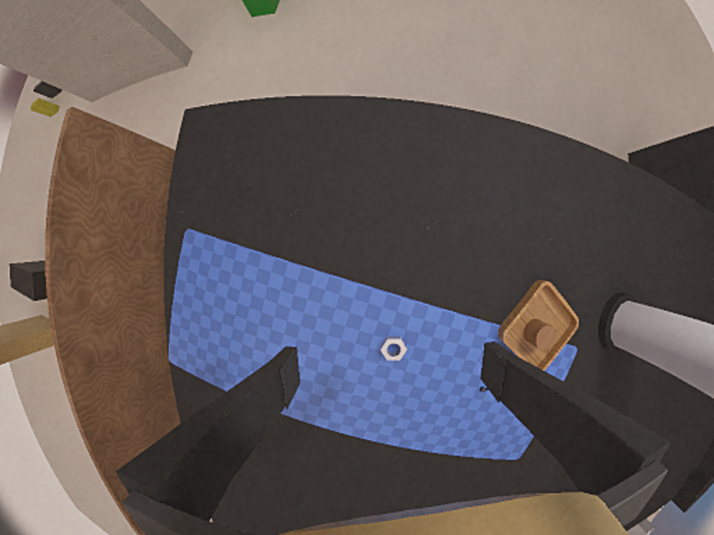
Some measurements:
How far does the camera sit from the tray at pixel 544,311? Reply in plain English.
=> Approximately 299 millimetres.
From where this photo was taken, how far away is the cylinder at pixel 540,335? Reply in plain English.
=> The camera is 269 millimetres from the cylinder at pixel 540,335.
The point at 236,55 closer than the point at 458,307? True or false?
=> false
Is the point at 60,155 nearer to the camera than the point at 92,276, or the other way round? Reply in plain English.
=> The point at 60,155 is closer to the camera.
